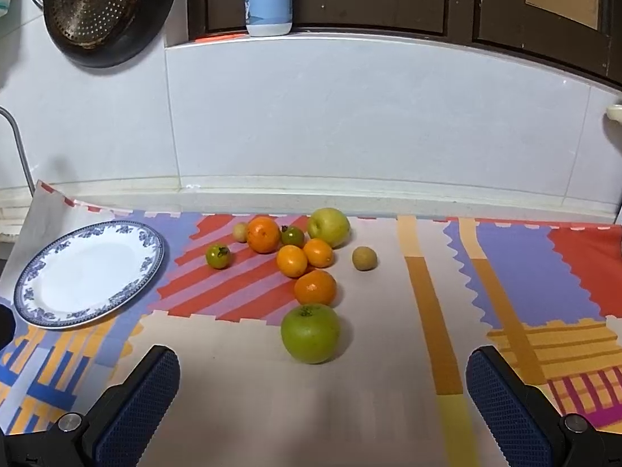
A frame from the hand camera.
Q1. narrower than 80mm, the large green apple at [310, 328]?
A1. Yes

Q2. The large green apple at [310, 328] and the blue-patterned white plate at [96, 266]: distance? Reply in plain English.
A2. The 3D distance between the large green apple at [310, 328] and the blue-patterned white plate at [96, 266] comes to 303mm.

